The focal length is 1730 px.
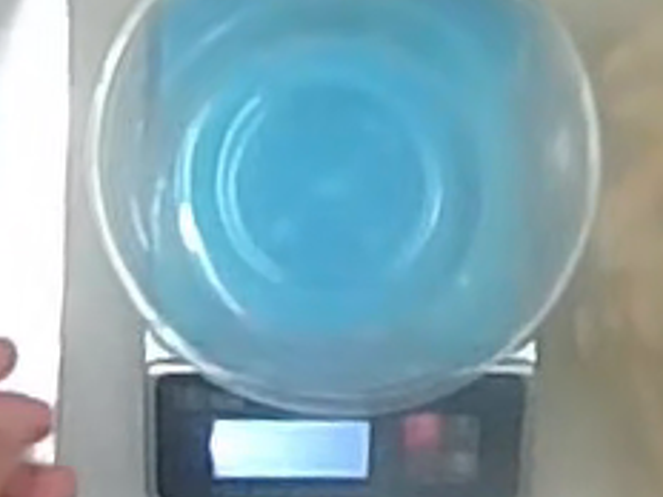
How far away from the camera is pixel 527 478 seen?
67.3 cm

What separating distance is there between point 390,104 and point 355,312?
0.08 metres

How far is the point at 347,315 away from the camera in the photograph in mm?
638

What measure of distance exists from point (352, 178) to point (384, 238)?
0.03 metres

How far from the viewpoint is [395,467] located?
67.0 cm

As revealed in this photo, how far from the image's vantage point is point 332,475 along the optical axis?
0.67 m

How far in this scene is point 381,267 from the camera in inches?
25.20

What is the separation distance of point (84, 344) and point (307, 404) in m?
0.10

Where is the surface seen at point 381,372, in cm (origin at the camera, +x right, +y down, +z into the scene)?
(1.8, 4.5, 63.5)

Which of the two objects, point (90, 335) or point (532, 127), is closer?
point (532, 127)

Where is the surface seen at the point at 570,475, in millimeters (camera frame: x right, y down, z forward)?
(91, 87, 670)

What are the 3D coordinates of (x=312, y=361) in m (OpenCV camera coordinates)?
(-0.007, 0.041, 0.634)

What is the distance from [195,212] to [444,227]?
0.301 ft

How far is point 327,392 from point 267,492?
5.8 centimetres

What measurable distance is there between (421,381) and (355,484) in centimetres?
6.1

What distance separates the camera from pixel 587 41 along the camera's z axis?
64.6 centimetres

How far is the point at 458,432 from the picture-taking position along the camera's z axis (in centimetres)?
66.8

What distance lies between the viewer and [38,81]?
0.71 m

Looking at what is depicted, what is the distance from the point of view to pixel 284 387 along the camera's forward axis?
2.070ft
